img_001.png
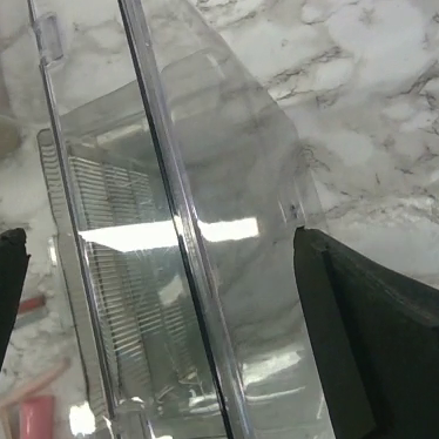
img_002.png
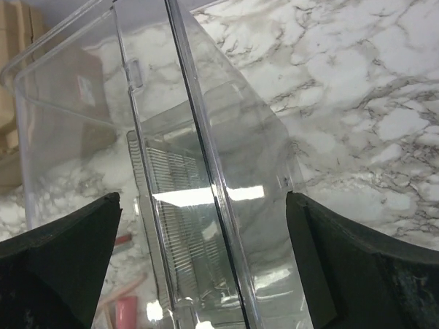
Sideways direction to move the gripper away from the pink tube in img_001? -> right
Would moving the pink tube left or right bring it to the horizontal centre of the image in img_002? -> right
